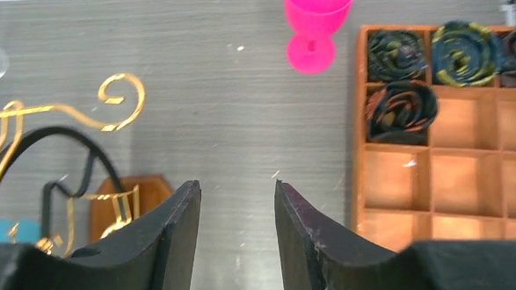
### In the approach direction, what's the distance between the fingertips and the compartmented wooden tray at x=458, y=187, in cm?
18 centimeters

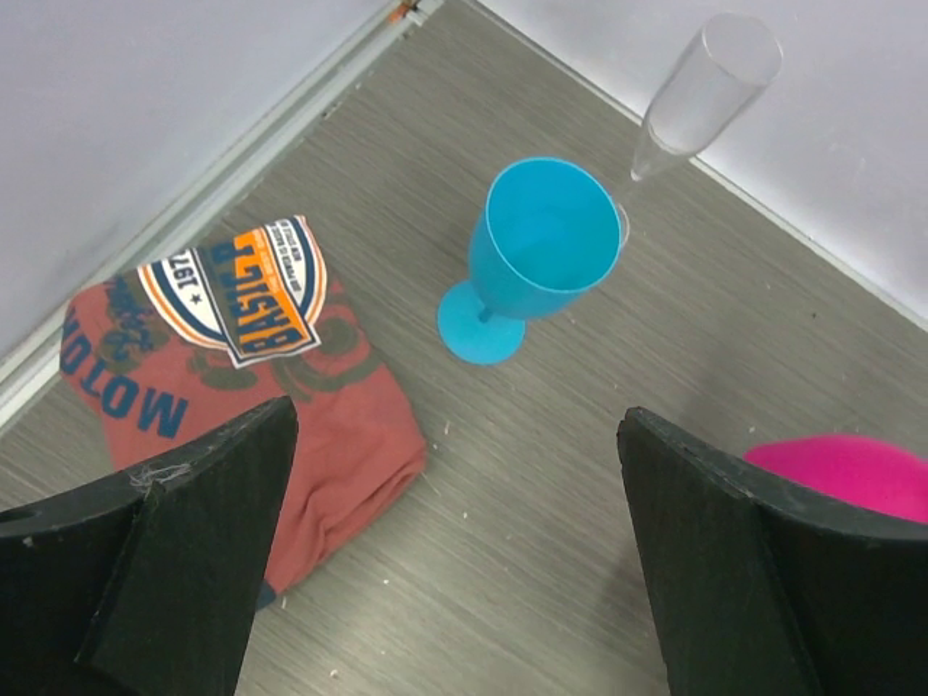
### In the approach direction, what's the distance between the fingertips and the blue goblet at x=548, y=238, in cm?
22 centimeters

